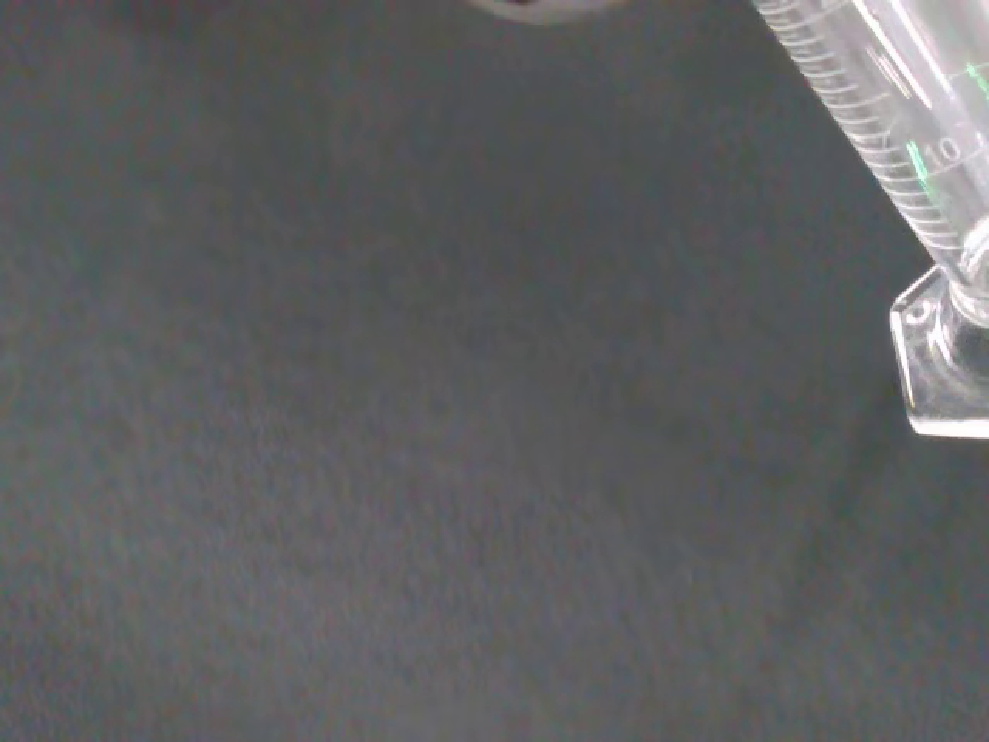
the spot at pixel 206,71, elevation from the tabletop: 0cm
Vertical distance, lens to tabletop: 28cm
